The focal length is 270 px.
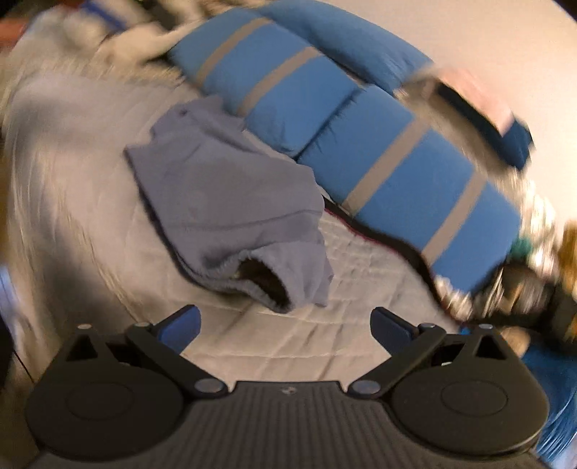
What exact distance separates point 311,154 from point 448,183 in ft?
1.171

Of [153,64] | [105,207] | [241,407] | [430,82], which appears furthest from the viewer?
[153,64]

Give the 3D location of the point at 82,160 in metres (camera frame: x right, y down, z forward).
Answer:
(-0.242, -0.099, 0.238)

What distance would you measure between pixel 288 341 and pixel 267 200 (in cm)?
18.6

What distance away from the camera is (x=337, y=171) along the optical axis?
63.1cm

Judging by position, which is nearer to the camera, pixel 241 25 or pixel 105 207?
pixel 105 207

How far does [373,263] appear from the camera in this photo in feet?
1.619

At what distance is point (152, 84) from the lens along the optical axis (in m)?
0.569

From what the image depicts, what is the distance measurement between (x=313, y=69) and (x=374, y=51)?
0.226m

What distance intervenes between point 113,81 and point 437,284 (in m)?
0.897

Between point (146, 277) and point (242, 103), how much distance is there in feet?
2.058

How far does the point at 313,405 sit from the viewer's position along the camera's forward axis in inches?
1.99

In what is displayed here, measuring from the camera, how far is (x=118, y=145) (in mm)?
295

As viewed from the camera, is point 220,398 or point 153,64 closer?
point 220,398

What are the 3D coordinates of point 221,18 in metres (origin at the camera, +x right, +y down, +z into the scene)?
(-0.219, -0.760, 0.644)

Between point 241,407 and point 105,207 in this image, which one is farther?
point 105,207

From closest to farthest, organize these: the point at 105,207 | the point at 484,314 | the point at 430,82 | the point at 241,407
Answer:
1. the point at 241,407
2. the point at 105,207
3. the point at 484,314
4. the point at 430,82

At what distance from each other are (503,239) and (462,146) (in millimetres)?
300

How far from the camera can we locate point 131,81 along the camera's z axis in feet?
1.670

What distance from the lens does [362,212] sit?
2.029ft

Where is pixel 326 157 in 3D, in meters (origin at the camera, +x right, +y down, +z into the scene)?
(0.100, -0.214, 0.640)

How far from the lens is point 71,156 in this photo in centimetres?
23.1

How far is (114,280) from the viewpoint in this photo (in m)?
0.188
